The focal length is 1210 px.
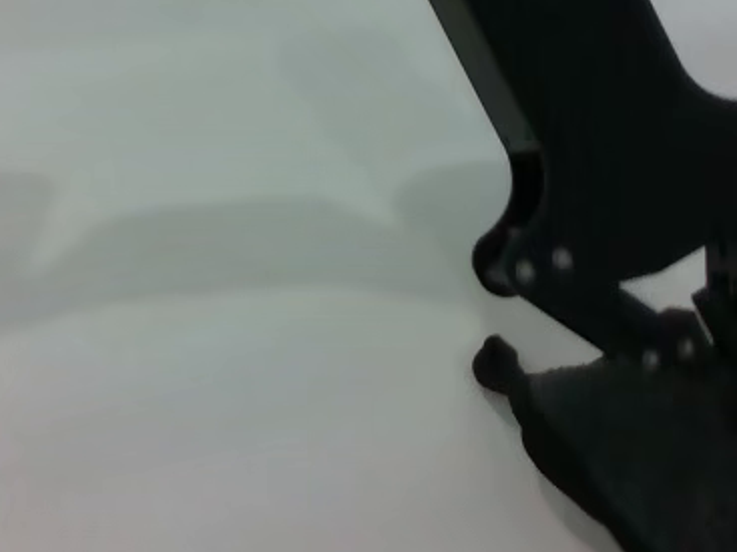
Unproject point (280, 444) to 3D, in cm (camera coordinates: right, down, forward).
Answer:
(-3.0, 5.7, 41.6)

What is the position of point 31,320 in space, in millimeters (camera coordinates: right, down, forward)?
(-131, 17, 468)

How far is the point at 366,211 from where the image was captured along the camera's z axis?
1.699 ft

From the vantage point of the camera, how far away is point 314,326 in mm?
463

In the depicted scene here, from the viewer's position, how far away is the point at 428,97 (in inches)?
23.22

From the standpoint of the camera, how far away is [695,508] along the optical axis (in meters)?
0.334

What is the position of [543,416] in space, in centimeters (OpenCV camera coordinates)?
(5.0, 4.0, 35.5)

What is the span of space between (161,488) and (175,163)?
0.194 meters

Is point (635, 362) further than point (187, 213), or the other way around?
point (187, 213)

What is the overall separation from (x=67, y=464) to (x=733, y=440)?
21.4cm

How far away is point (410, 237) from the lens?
1.651 ft

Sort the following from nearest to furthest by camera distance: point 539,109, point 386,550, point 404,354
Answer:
point 539,109
point 386,550
point 404,354

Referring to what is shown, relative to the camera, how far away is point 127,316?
0.469 m

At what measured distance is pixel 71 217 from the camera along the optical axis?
0.521 m

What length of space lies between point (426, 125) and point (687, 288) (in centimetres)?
15.4

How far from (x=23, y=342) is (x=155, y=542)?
0.114 m

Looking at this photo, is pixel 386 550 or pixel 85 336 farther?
pixel 85 336

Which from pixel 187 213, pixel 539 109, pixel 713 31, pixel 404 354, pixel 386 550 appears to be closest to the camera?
pixel 539 109

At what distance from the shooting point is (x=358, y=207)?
521 millimetres

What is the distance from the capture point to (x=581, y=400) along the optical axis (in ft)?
1.139

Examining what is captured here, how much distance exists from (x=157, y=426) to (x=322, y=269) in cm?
10.1

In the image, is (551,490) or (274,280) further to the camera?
(274,280)

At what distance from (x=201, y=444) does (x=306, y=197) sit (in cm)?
14.7
